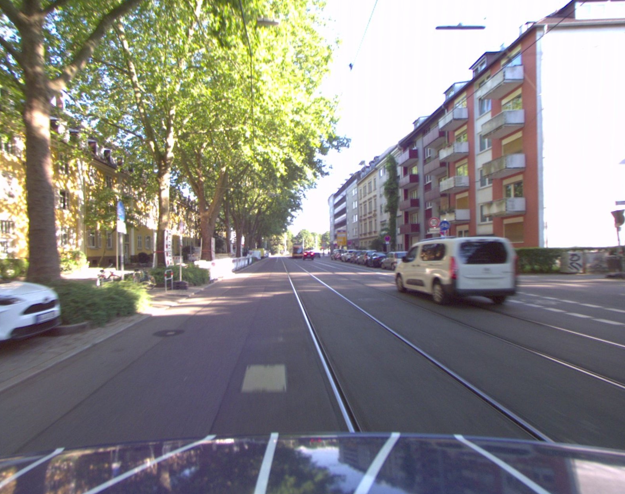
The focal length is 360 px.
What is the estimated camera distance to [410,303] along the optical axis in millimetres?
11126

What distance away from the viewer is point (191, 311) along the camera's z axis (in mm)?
10097

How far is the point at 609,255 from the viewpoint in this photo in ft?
65.7

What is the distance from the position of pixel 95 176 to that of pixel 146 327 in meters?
29.6

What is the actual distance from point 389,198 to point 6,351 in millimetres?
47327

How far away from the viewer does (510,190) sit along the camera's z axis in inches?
1039

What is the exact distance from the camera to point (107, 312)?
7749mm

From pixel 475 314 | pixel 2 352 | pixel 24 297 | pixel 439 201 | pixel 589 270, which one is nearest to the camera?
pixel 2 352

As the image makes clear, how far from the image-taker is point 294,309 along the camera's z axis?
10.1m

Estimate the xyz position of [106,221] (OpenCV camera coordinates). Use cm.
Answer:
(-1785, -221, 2904)

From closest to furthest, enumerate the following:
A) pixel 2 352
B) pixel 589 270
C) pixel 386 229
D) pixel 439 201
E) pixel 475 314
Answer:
pixel 2 352 < pixel 475 314 < pixel 589 270 < pixel 439 201 < pixel 386 229

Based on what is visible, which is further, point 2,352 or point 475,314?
point 475,314

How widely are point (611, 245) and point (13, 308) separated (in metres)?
28.7

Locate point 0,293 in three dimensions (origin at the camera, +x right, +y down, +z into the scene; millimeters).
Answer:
(-5342, 791, 5537)

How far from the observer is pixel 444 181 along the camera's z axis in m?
32.4

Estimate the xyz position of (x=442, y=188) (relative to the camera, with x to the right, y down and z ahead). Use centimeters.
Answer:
(1112, -503, 3294)

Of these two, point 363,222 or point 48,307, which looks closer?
point 48,307

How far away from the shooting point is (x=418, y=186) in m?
43.0

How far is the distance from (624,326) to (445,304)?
3.33 meters

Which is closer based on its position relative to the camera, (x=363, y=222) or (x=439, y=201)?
(x=439, y=201)

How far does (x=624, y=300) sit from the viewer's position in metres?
11.8

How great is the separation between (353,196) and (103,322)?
71.7 m

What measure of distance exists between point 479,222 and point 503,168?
248 inches
